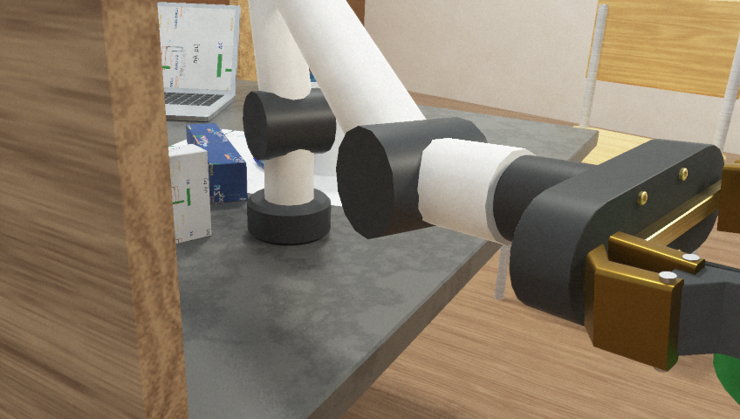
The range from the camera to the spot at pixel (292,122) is 0.5 metres.
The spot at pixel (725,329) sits 0.2 metres from the camera.
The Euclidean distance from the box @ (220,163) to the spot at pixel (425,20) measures 4.6 metres.
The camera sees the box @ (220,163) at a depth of 0.6 metres.
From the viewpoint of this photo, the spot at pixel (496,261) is 2.0 metres away.
